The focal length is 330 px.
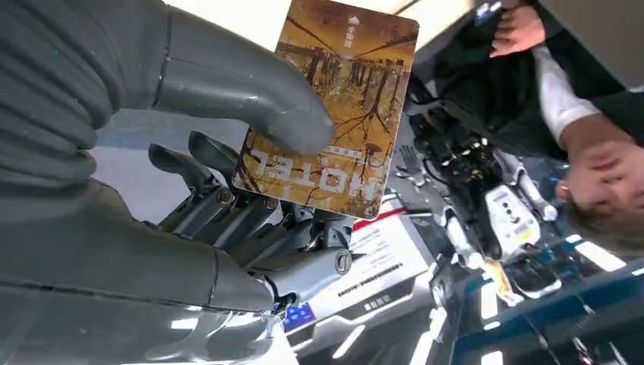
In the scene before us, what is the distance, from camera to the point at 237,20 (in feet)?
1.034

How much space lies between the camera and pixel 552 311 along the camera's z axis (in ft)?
11.187

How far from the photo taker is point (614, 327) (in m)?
2.930

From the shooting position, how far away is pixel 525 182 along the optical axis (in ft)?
6.516

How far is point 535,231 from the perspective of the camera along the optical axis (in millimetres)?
1775

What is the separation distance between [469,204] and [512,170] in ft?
1.259

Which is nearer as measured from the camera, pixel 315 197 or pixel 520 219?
pixel 315 197

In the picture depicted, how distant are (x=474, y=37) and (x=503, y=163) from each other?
1463 millimetres

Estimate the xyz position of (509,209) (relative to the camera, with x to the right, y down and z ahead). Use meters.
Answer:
(1.033, 0.134, 1.809)

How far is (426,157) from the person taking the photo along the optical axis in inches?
79.99

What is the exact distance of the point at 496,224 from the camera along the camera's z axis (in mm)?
1802

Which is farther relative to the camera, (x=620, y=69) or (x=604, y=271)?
(x=604, y=271)

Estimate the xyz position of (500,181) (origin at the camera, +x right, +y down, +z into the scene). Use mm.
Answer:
(1050, -23, 1935)

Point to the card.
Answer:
[337, 99]

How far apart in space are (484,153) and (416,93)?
1173 mm

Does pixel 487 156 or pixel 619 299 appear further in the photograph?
pixel 619 299

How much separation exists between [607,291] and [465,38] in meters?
3.773

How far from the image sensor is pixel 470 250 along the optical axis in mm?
1803
